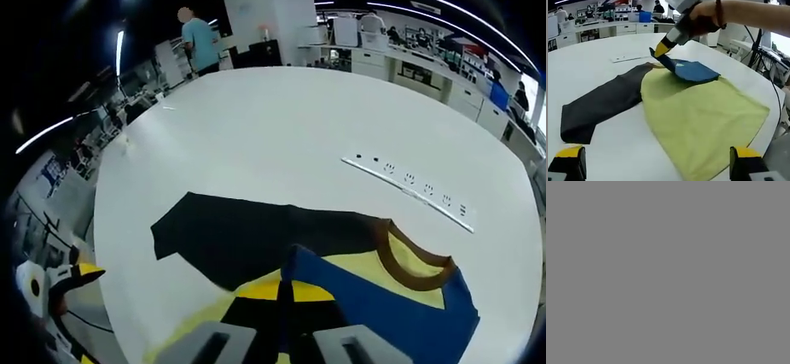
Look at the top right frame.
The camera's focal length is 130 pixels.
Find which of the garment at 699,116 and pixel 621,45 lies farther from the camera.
pixel 621,45
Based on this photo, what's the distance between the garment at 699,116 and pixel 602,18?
237.6 in
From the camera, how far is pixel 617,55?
21.4 in
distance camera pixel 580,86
12.3 in
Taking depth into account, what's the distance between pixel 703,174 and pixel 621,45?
30.0 in
